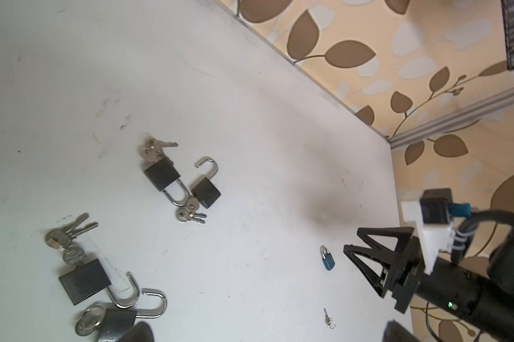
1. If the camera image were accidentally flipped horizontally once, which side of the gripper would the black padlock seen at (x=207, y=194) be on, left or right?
Right.
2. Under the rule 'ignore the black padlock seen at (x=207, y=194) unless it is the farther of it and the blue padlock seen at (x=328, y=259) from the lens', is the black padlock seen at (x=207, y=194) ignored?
Yes.
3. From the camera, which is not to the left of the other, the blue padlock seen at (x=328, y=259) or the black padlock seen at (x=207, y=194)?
The blue padlock.
